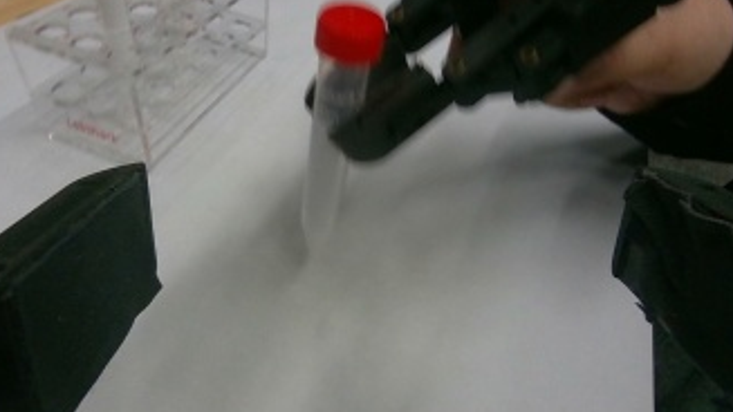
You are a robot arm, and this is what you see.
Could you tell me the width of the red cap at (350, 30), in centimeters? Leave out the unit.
2.0
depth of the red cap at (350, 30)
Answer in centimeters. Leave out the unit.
14.1
